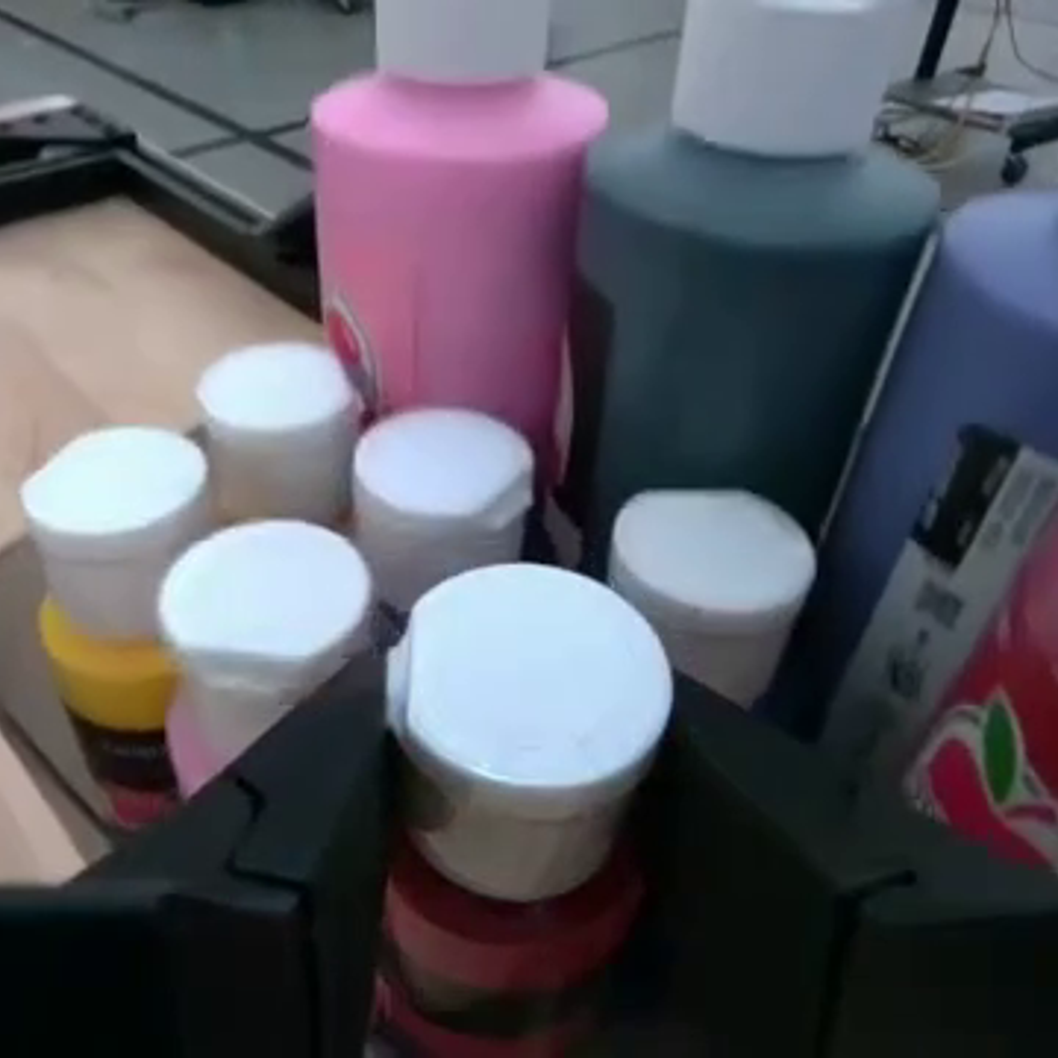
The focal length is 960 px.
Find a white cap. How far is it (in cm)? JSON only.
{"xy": [786, 60], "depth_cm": 11.7}
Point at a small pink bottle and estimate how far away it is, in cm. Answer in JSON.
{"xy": [454, 133], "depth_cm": 14.4}
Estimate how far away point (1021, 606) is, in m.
0.097
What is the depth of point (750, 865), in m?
0.071
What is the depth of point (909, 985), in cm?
5.3
